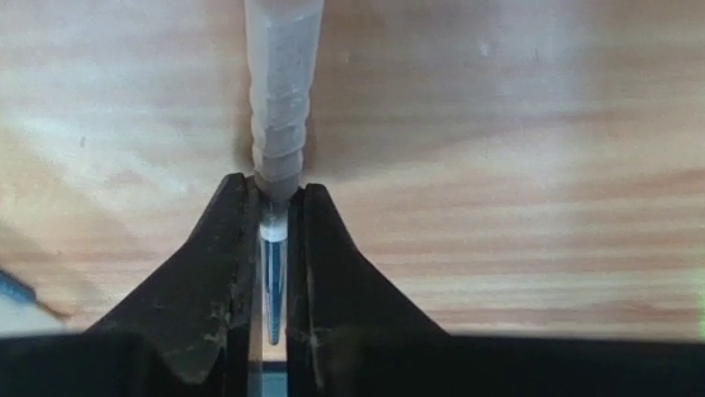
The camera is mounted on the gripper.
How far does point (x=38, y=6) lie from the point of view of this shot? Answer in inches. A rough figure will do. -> 4 in
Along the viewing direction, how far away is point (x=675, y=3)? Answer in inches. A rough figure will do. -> 4 in
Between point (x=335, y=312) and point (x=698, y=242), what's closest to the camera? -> Point (x=335, y=312)
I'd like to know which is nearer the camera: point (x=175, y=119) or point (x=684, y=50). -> Point (x=684, y=50)
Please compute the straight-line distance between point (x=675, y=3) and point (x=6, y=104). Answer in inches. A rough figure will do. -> 4 in
